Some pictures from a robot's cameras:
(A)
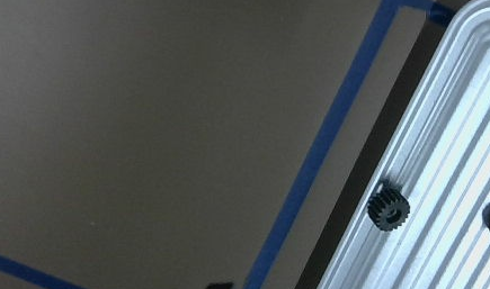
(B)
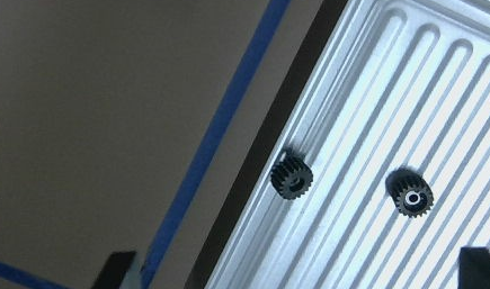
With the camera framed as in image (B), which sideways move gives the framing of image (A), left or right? left
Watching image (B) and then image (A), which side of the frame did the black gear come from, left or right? left
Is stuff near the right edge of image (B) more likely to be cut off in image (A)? yes
